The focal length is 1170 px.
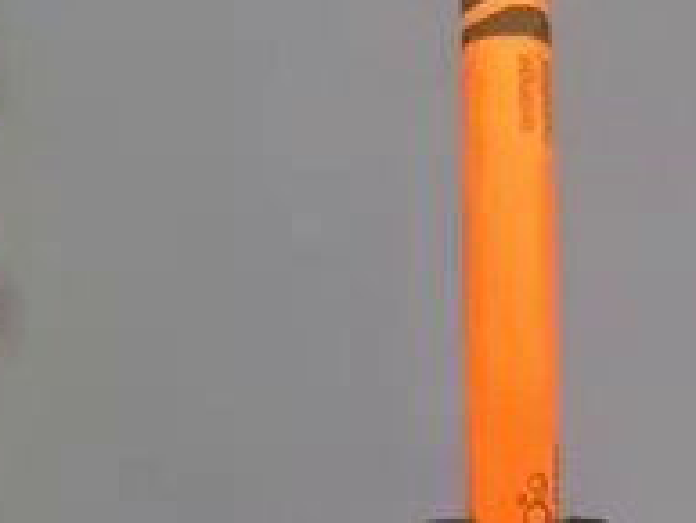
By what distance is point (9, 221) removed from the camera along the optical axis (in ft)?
0.915

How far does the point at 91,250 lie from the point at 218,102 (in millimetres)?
45

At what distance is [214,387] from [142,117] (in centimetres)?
6.5

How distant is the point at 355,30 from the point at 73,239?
0.082 meters

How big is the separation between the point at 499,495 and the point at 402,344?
180 mm

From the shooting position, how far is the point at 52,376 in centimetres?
27.6

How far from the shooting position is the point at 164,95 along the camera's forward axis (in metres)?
0.283

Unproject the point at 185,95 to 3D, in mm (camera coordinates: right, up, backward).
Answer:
(-37, 38, -283)

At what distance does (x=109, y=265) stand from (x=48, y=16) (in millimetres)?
59

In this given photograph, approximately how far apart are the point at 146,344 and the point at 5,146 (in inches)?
2.20

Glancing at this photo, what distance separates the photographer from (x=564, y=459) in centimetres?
28.0

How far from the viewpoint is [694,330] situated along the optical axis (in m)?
0.283

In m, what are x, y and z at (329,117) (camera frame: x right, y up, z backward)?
(-0.004, 0.033, -0.284)

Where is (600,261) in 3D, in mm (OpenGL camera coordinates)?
(61, 0, -284)

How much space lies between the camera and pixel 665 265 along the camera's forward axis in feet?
0.933

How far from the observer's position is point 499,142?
104mm

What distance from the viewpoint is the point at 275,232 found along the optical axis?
0.923 ft

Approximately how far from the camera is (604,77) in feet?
0.943
